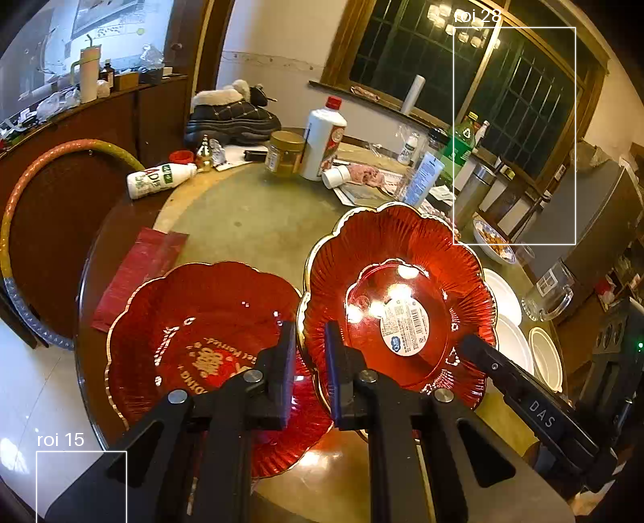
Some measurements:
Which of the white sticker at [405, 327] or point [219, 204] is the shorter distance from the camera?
white sticker at [405, 327]
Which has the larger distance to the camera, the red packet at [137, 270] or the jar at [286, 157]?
jar
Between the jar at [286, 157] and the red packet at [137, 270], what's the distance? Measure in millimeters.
337
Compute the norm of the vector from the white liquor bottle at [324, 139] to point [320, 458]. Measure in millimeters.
510
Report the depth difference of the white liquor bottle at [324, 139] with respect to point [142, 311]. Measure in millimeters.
256
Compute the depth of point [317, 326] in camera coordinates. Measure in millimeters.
134
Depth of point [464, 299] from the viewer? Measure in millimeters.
173
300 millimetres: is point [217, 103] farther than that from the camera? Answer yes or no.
Yes.
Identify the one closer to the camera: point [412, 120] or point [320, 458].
point [320, 458]
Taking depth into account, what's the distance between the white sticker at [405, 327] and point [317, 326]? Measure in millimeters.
69
